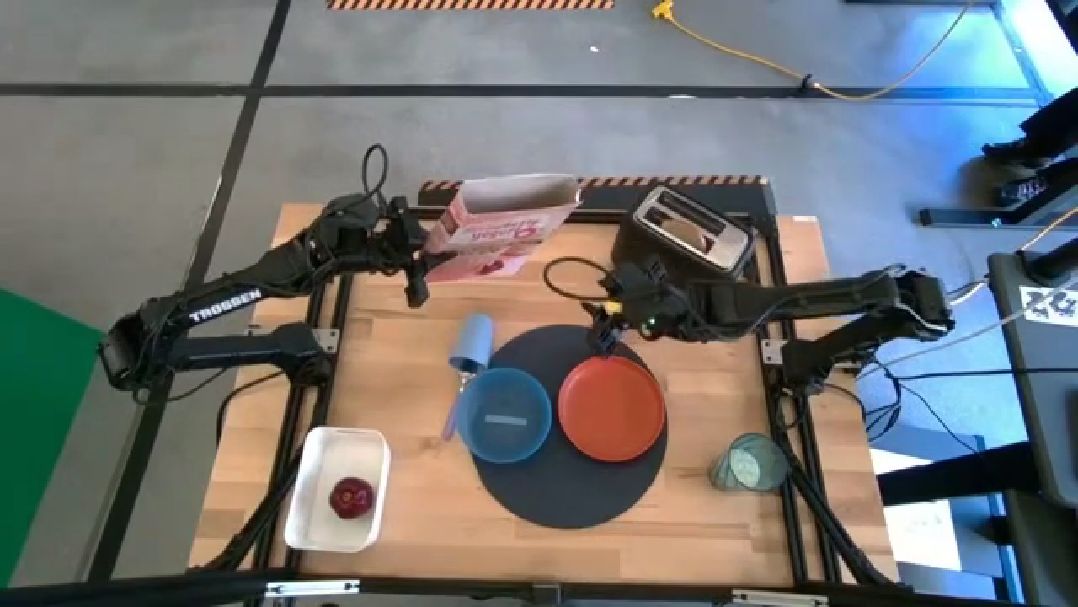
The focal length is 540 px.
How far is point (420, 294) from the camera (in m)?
0.832
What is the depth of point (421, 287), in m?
0.837
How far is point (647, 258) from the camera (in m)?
0.854
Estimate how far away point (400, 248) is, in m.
0.802
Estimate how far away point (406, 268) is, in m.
0.862
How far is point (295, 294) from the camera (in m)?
0.778
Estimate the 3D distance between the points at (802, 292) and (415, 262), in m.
0.562
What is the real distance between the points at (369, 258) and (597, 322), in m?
0.361
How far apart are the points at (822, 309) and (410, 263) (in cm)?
60.3
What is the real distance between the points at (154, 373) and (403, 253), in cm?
36.7
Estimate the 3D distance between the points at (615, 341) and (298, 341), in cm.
53.5
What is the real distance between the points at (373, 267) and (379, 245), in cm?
3.6
